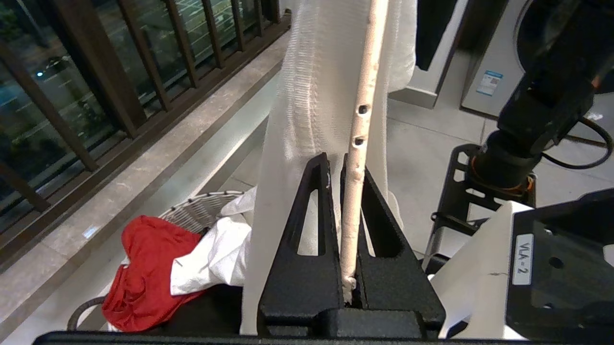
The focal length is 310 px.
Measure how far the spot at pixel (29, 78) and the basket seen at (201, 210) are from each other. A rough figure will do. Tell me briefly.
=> Close to 0.42 metres.
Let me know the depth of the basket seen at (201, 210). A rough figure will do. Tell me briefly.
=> 0.73 metres.
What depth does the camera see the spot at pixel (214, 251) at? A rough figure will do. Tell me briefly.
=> Somewhere near 0.55 metres.
